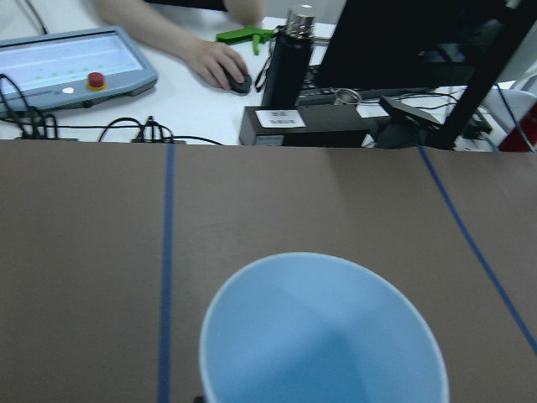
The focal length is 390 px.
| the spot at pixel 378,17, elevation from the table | 0.155 meters. |
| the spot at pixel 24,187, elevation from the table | 0.000 meters. |
